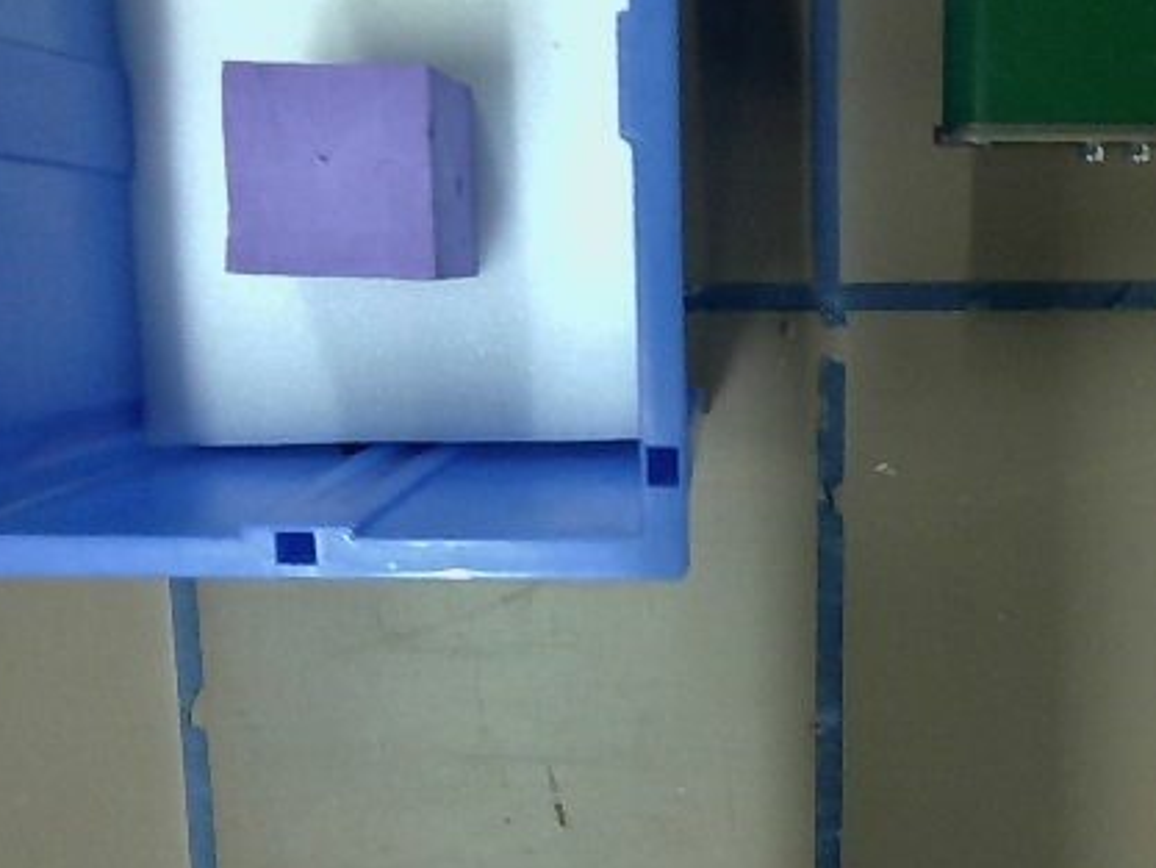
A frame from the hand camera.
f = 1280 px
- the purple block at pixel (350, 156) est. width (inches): 2.9
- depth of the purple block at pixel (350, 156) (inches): 14.2
